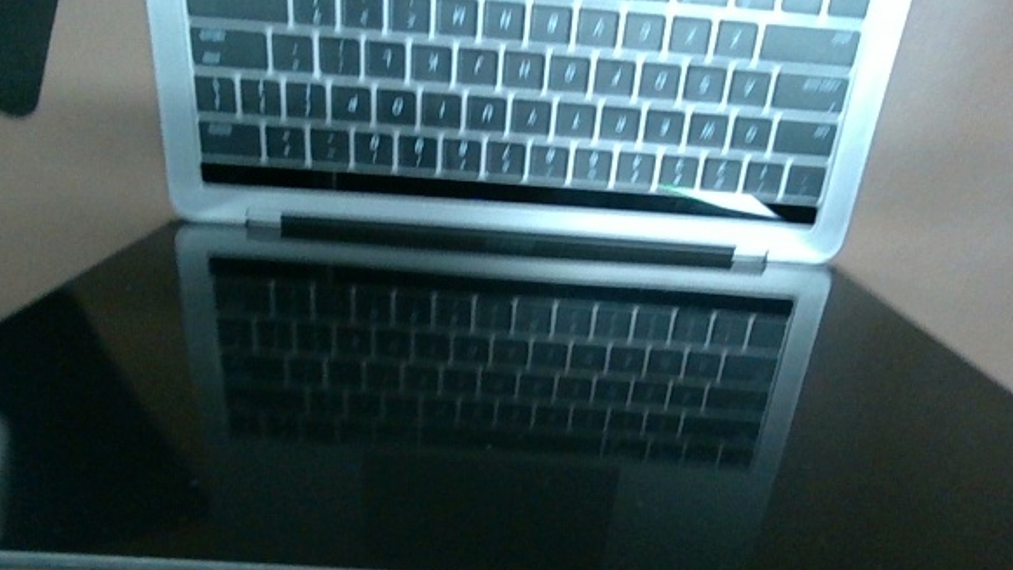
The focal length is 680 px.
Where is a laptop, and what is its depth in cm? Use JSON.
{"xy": [625, 63], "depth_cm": 27.5}
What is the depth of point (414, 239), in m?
0.30
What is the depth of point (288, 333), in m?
0.21
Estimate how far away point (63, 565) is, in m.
0.12
